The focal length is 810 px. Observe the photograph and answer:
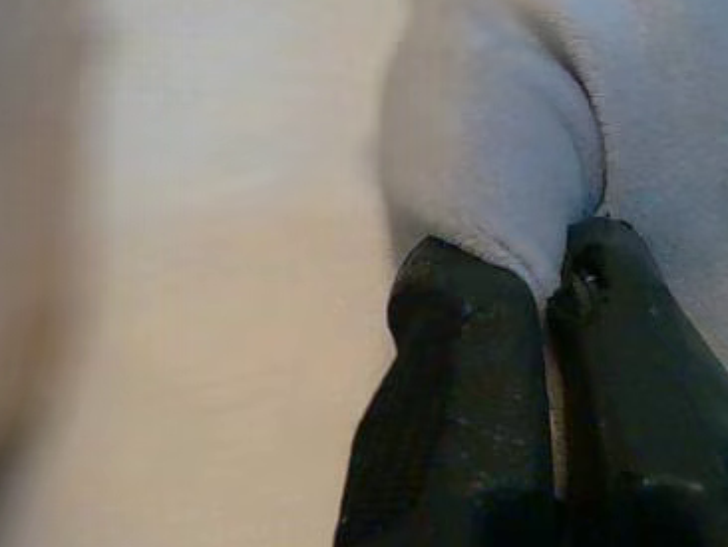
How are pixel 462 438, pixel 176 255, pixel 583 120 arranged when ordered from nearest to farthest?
pixel 462 438 → pixel 583 120 → pixel 176 255

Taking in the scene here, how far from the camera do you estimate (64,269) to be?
0.421 metres

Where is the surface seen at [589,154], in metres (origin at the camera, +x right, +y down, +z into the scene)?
(0.027, -0.014, 0.095)

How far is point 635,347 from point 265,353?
0.310 meters

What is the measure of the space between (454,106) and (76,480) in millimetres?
297

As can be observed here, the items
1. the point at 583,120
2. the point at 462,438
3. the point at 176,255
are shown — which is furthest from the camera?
the point at 176,255

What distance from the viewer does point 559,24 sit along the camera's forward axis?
100 millimetres

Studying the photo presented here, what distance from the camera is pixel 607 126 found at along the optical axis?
0.096 metres

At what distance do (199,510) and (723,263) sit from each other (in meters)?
0.265

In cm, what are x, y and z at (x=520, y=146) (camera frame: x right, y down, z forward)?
(1.8, -1.5, 9.1)

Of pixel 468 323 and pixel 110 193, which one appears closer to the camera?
pixel 468 323

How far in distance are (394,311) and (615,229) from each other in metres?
0.026

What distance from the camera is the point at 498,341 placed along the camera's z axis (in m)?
0.071

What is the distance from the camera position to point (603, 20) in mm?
101

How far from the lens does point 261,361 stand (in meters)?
0.368

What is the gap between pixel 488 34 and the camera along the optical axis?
0.100 m

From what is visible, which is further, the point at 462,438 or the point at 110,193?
the point at 110,193

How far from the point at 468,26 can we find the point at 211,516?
0.260 meters

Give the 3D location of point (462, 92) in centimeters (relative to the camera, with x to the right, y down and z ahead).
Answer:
(1.2, -2.2, 9.5)

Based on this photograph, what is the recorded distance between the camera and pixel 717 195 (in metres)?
0.097

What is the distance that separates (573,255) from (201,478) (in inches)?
10.78

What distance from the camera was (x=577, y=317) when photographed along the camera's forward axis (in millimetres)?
75

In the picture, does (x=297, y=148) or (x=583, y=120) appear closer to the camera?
(x=583, y=120)
